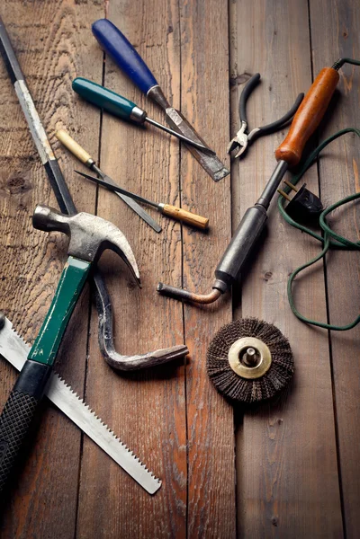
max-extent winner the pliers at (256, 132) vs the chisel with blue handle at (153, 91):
chisel with blue handle
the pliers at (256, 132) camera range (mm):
1055
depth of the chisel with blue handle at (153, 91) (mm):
1066
